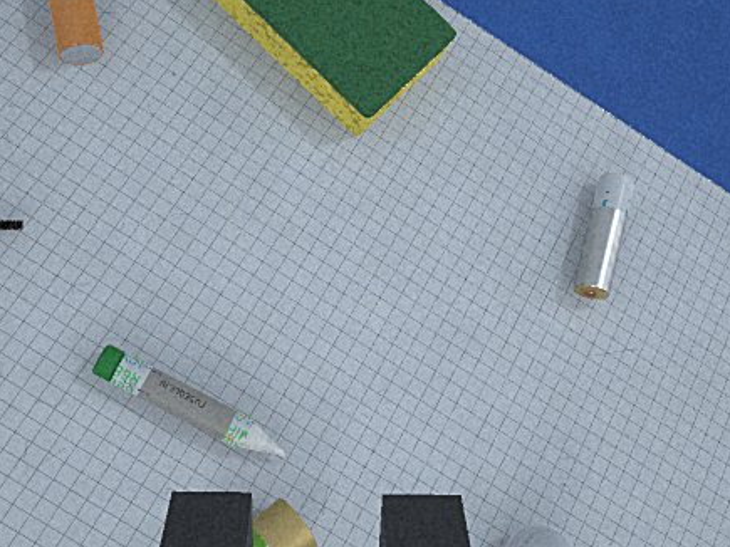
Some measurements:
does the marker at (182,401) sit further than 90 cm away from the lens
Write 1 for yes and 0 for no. 0
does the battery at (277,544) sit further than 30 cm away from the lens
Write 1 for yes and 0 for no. 1
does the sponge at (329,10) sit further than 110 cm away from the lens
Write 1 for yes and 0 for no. 0
